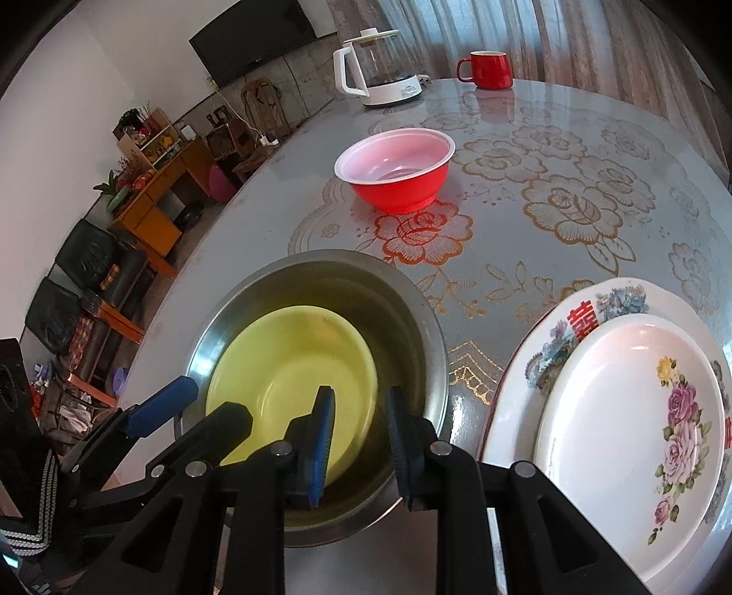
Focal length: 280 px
**Quick one: depth of pixel (220, 200)? Tell me briefly.**
Approximately 2366 millimetres.

**Is pixel (351, 236) or is pixel (211, 164) the farther one from the camera? Tell me briefly.**
Pixel (211, 164) is the farther one.

**From the camera, how far is pixel (597, 366)? Tell me briefly.**
Maybe 110 millimetres.

**Can you see whether pixel (239, 410) or pixel (401, 266) is farther from the camera? Tell me briefly.**
It would be pixel (401, 266).

